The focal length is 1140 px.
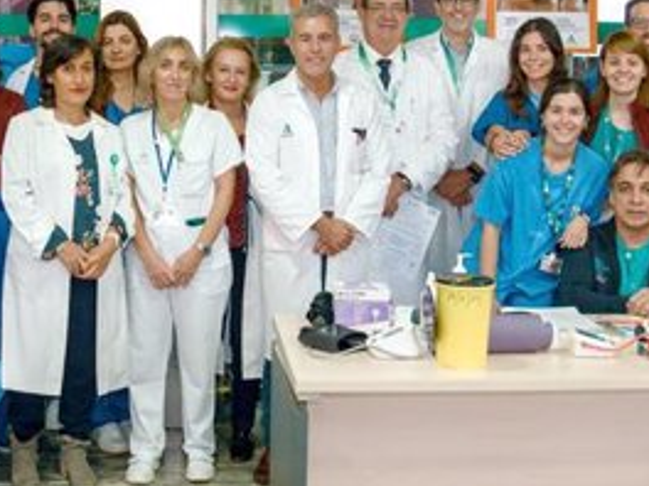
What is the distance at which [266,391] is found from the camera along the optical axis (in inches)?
159

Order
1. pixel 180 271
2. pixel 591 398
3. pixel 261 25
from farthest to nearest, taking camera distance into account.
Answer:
pixel 261 25
pixel 180 271
pixel 591 398

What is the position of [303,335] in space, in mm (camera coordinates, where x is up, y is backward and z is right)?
(-232, -2910, -56)

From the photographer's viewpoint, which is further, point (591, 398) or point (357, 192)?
point (357, 192)

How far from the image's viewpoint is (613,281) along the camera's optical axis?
3578 millimetres

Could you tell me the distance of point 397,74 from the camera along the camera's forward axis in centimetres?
423

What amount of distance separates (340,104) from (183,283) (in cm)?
81

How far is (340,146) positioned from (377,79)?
44cm

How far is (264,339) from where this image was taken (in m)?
3.98

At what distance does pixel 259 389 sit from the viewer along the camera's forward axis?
4142mm

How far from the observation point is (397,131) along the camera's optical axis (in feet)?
13.6

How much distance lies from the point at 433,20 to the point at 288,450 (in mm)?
4130

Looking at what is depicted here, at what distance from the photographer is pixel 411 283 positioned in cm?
429

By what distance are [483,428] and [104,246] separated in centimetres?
146

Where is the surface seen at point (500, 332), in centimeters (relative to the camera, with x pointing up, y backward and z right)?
(-22, -284, 42)

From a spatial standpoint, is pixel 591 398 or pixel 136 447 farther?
pixel 136 447

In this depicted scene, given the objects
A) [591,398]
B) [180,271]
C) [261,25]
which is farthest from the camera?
[261,25]

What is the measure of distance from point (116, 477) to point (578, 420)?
68.4 inches

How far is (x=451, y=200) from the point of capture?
14.8 ft

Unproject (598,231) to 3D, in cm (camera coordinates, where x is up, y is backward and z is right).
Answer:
(4, -363, 83)

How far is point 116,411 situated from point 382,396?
173cm

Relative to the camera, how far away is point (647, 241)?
3.60 meters
